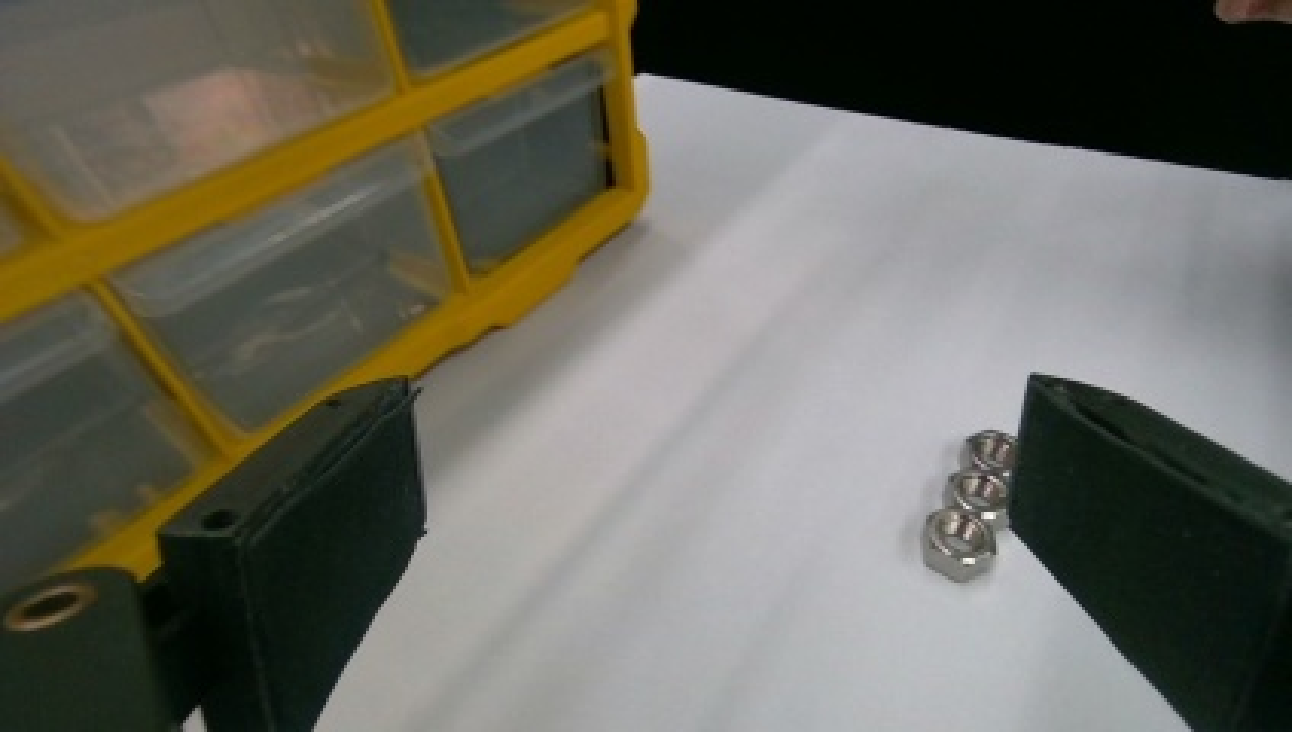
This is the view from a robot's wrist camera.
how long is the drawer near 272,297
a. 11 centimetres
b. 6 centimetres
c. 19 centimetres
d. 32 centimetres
a. 11 centimetres
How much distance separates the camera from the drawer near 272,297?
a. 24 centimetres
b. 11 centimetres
a. 24 centimetres
